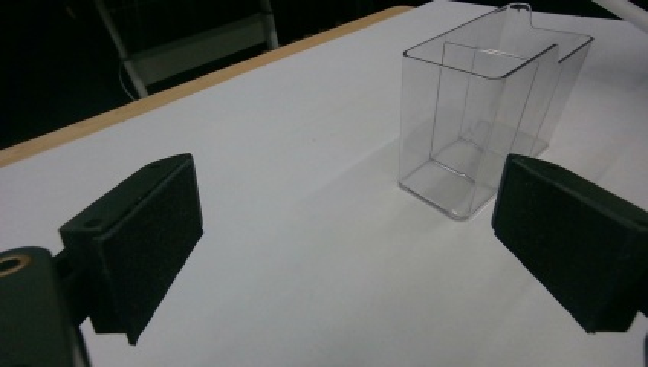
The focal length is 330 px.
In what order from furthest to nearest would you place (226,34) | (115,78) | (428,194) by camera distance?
1. (226,34)
2. (115,78)
3. (428,194)

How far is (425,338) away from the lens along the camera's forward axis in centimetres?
17.0

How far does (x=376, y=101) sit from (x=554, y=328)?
26.5cm

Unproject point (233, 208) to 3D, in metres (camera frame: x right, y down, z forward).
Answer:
(-0.072, 0.020, 0.261)

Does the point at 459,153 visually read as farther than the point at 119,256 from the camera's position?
Yes

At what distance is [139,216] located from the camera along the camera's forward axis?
0.068 metres

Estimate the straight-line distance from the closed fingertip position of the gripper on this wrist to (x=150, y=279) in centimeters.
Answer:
6.1

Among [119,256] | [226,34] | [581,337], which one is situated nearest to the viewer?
[119,256]

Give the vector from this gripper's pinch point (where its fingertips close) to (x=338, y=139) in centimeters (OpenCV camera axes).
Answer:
(0.9, -3.7, 21.0)

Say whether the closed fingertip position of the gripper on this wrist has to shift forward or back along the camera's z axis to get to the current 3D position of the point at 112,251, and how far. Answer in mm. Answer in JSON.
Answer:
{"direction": "back", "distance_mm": 46}

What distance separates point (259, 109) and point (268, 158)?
0.103 meters

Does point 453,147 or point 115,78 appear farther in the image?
point 115,78

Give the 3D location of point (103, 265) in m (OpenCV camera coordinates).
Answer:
(-0.041, 0.015, 0.060)

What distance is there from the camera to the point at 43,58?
4.759 ft

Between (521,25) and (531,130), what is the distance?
0.287 ft

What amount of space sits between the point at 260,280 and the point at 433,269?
0.349 feet

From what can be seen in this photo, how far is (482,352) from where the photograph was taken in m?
0.161

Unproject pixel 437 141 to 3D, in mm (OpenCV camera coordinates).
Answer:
(70, -26, 205)

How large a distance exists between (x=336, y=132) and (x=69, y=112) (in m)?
1.816

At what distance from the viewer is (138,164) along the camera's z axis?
0.325 m

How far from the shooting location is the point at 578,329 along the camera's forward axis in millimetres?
164

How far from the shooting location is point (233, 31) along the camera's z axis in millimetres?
1784

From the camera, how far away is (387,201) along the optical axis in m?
0.249

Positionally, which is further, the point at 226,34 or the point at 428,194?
the point at 226,34

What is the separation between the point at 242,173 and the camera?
0.295 metres

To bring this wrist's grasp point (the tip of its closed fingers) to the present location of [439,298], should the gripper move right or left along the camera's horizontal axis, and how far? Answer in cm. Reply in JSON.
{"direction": "right", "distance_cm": 6.0}

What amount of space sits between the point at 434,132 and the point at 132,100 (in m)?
1.845
